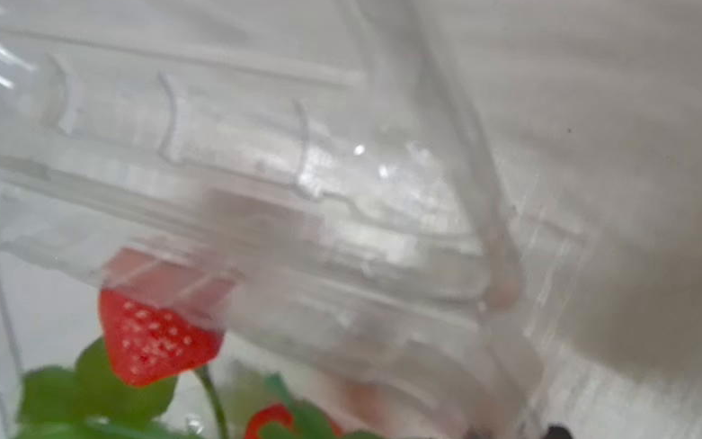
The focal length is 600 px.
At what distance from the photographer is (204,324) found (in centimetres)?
14.5

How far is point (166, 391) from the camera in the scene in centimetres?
15.0

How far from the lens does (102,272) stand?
0.510 feet

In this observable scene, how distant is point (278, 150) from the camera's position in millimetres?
129

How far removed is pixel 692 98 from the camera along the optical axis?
0.098 m

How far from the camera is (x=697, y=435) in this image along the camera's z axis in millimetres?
118

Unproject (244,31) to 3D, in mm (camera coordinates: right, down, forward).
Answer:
(-20, -35, 124)

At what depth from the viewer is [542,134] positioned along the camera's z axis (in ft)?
0.362

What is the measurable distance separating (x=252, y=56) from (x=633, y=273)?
86 mm

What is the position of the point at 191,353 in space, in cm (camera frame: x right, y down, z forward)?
(-3.1, 2.5, 14.5)

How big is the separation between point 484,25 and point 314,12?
0.109 feet

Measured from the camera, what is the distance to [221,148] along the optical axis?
0.436ft

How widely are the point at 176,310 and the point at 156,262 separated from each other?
0.011m

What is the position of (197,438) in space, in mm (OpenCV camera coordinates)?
(-30, 43, 150)

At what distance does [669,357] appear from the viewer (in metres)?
0.115
